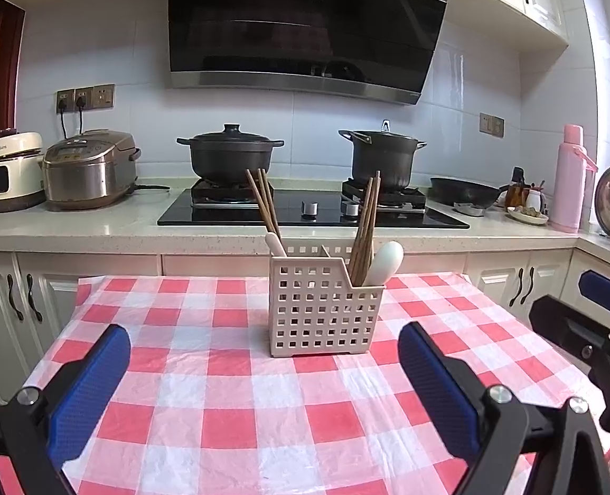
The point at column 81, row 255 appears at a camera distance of 572mm.
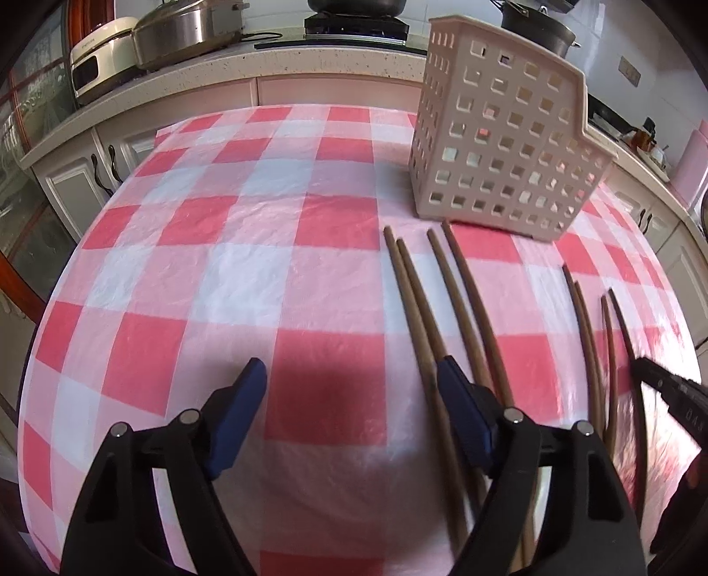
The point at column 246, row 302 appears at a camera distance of 147mm.
